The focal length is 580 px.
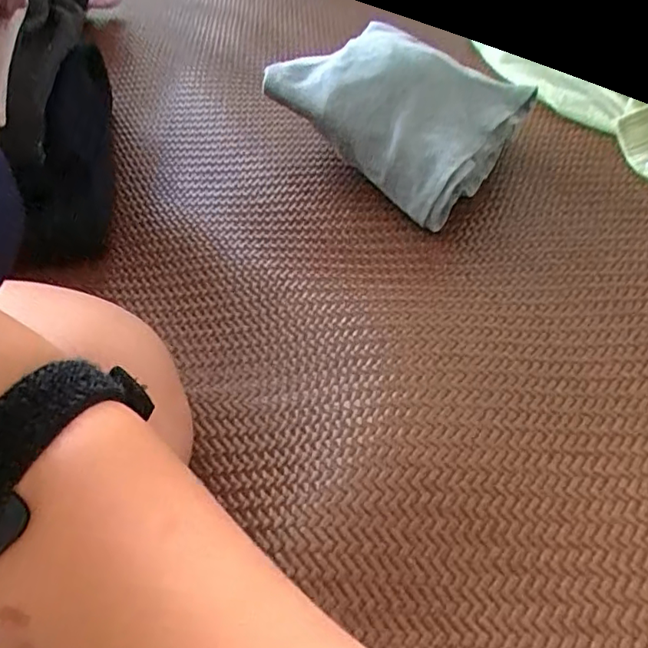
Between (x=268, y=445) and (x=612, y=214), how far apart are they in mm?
300

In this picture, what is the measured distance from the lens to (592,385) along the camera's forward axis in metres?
0.320

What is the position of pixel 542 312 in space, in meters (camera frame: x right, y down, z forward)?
(0.135, -0.007, 0.356)

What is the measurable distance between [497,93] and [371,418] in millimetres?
280

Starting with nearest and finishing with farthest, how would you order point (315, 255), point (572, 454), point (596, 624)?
point (596, 624), point (572, 454), point (315, 255)

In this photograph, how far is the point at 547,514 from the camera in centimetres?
27.1

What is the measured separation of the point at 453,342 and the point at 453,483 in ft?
0.287

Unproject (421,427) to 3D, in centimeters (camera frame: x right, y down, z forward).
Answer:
(5.0, 5.2, 29.2)

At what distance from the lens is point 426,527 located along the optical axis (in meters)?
0.263

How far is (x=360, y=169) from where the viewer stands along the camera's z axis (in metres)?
0.423

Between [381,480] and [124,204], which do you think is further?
[124,204]

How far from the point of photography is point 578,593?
0.824ft

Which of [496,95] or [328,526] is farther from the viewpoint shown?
[496,95]

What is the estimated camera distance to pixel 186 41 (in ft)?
2.032

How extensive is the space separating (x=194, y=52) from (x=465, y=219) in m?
0.379

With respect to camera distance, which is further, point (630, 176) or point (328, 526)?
point (630, 176)

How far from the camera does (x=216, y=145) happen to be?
0.515m

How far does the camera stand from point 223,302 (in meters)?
0.372

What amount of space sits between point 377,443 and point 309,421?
4.0 cm

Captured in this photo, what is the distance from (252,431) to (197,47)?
0.465 metres

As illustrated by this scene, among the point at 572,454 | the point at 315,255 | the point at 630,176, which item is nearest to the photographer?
the point at 572,454

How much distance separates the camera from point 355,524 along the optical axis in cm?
26.2

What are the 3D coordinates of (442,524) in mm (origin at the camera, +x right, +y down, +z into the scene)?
(54, 92, 264)
